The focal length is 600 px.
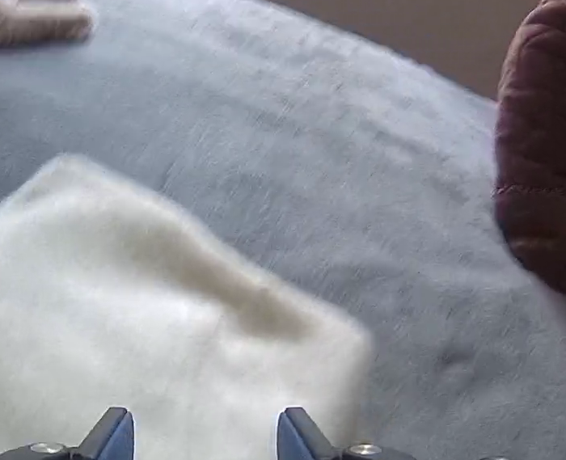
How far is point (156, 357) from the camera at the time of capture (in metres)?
0.245

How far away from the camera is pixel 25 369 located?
0.711 ft

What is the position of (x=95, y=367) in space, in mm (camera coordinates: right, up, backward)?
(-75, -55, -230)

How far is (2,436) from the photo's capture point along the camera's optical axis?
187 mm

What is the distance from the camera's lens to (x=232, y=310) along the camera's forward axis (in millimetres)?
285

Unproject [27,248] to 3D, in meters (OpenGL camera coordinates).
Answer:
(-0.122, -0.007, -0.272)

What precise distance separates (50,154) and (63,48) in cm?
22.3

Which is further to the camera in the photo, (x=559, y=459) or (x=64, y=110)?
(x=64, y=110)

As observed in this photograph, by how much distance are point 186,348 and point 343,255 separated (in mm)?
190

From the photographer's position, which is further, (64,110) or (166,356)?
(64,110)

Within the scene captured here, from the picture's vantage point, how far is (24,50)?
540 millimetres

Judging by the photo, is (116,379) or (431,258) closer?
(116,379)

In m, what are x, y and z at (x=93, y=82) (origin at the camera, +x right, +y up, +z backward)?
(-0.169, 0.138, -0.523)

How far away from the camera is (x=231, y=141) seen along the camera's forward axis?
1.668 feet

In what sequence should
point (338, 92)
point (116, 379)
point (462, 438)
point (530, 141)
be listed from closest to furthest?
point (116, 379), point (462, 438), point (530, 141), point (338, 92)

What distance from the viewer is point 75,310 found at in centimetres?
25.4

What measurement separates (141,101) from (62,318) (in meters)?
0.312

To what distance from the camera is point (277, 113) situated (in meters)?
0.596

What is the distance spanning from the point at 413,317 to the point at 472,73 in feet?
4.292

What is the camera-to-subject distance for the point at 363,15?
155.4 cm

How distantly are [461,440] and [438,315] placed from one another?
0.349ft

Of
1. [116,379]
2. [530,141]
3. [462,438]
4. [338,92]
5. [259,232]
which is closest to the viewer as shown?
[116,379]

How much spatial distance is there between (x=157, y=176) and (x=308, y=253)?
4.68 inches
